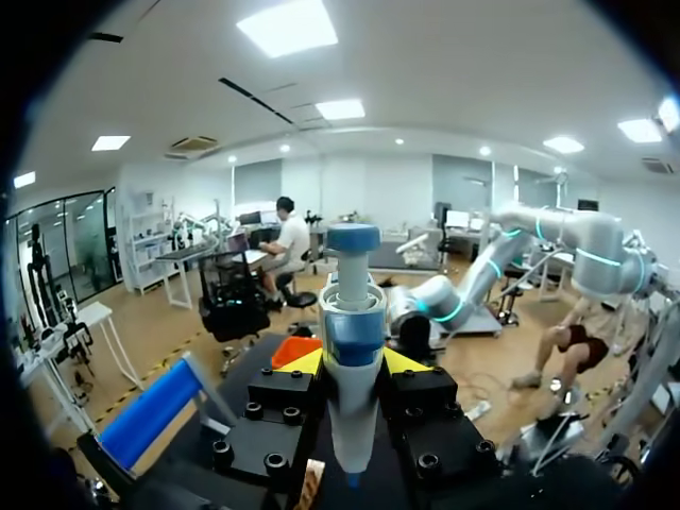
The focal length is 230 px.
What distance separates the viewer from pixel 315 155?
5.003 m

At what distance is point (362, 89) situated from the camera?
2009 millimetres

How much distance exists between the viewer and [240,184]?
216.54 inches

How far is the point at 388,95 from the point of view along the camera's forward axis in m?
2.131

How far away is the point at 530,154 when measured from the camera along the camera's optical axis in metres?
3.010

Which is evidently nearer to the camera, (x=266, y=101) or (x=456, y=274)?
(x=266, y=101)

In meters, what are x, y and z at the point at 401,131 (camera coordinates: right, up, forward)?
(0.836, 2.267, 3.249)

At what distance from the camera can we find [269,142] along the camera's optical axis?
3564mm

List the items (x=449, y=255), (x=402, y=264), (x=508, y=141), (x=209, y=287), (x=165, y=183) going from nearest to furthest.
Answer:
1. (x=209, y=287)
2. (x=402, y=264)
3. (x=508, y=141)
4. (x=165, y=183)
5. (x=449, y=255)

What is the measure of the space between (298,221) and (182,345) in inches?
75.50

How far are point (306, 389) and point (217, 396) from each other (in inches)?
17.21

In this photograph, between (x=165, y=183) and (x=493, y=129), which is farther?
(x=165, y=183)

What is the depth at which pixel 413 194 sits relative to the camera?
4889 mm

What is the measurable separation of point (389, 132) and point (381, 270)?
280.5 cm

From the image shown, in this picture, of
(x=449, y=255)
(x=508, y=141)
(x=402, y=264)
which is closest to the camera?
(x=402, y=264)

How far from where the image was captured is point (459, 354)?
1.802m

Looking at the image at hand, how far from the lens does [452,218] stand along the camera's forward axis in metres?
4.820

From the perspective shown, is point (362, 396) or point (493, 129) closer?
point (362, 396)

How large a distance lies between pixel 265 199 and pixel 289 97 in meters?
3.794

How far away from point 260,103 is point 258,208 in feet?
12.394

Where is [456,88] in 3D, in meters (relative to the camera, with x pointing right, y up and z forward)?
(1.159, 1.959, 1.712)

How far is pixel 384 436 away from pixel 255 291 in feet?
5.156

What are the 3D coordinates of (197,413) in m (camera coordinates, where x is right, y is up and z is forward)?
(-0.435, -0.418, 0.421)
